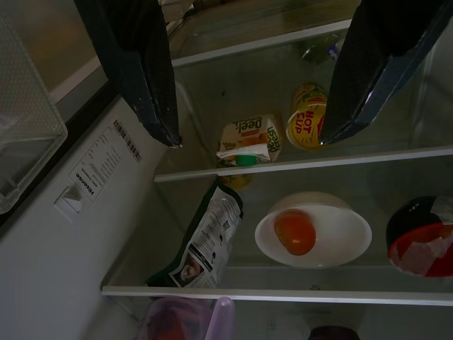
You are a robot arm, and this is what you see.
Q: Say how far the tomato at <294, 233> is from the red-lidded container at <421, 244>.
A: 7.5 inches
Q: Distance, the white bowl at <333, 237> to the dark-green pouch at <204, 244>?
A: 8.2 inches
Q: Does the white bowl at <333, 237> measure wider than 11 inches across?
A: no
